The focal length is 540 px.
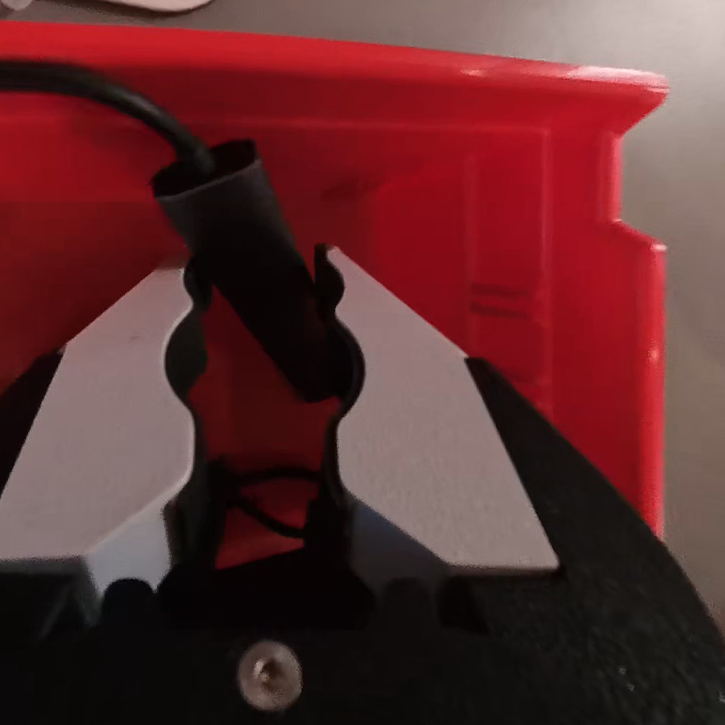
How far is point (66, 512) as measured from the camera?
65 mm

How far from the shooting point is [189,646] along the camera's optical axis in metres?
0.053

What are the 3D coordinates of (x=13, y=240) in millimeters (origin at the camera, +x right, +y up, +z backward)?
(-109, 38, -147)

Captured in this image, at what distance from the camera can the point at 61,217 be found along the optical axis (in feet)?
0.500

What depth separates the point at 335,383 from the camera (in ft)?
0.368

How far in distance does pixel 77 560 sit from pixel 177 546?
0.014 m

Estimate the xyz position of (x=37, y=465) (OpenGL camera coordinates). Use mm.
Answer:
(-45, -14, -69)

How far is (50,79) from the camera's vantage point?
68 millimetres

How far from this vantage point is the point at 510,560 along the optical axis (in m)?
0.071

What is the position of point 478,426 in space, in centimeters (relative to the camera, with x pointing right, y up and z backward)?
(1.6, -0.9, -8.7)

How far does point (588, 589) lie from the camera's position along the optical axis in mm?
70

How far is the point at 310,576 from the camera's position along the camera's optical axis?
214mm

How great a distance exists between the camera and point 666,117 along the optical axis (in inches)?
10.67
